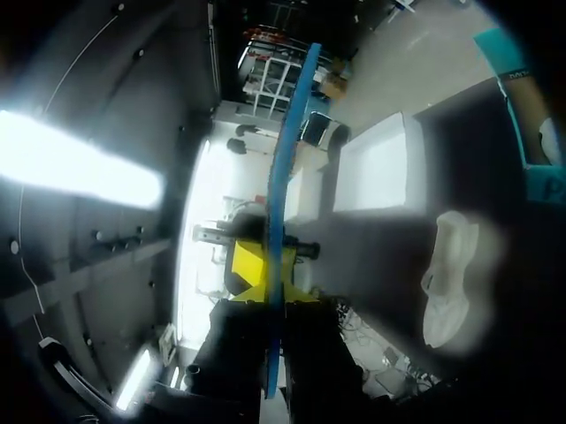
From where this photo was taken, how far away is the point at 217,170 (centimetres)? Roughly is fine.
445
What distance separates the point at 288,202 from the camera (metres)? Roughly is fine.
1.29
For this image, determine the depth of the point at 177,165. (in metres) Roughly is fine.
4.20
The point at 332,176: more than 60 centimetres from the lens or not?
yes
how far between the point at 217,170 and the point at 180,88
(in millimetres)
2252
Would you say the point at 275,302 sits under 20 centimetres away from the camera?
yes
